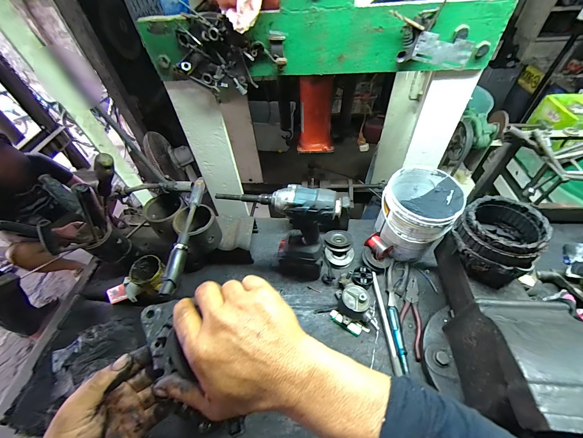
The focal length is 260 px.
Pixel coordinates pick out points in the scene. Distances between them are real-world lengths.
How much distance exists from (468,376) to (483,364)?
0.190 ft

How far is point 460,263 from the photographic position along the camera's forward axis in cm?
53.8

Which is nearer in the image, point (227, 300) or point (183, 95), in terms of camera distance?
point (227, 300)

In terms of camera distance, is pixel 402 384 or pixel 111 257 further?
pixel 111 257

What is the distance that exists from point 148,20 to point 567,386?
0.907 metres

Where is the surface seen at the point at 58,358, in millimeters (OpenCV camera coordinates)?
(-559, 333, 612)

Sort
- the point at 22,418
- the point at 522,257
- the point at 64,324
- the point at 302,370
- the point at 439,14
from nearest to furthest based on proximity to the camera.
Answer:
the point at 302,370 < the point at 522,257 < the point at 439,14 < the point at 22,418 < the point at 64,324

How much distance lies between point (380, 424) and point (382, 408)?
1.0 cm

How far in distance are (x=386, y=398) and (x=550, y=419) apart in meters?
0.243

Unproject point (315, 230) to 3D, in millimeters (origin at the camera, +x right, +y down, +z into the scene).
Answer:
(55, 27, 576)

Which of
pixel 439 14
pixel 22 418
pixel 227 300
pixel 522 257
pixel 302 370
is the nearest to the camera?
pixel 302 370

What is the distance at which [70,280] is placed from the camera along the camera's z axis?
6.526 feet

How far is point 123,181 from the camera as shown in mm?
649

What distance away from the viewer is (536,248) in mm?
425

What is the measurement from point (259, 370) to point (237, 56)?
23.85 inches

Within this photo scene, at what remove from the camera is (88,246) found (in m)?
0.596

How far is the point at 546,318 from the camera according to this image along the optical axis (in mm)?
419

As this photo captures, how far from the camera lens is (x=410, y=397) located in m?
0.203

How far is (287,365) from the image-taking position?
208 mm

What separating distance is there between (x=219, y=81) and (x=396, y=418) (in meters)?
0.677

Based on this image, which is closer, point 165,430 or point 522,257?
point 522,257

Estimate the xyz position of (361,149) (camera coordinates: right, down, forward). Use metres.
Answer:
(0.312, -0.311, 1.145)

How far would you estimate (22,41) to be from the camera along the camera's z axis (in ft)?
1.408
